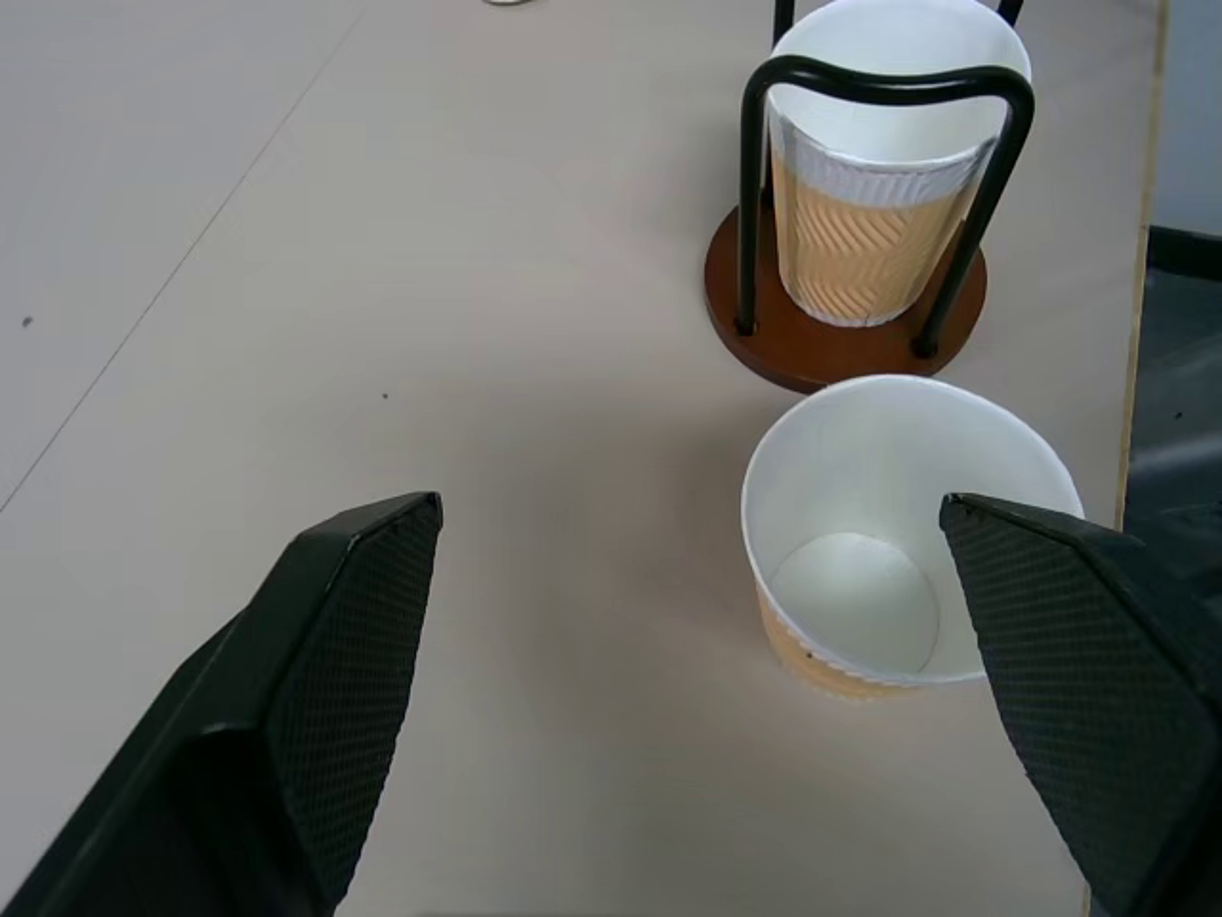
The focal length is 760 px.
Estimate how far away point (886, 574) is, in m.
0.24
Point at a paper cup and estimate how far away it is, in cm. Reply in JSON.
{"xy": [850, 476], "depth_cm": 21.6}
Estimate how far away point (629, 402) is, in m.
0.28
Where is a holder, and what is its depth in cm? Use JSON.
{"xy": [804, 354], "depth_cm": 27.5}
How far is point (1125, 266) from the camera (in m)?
0.28
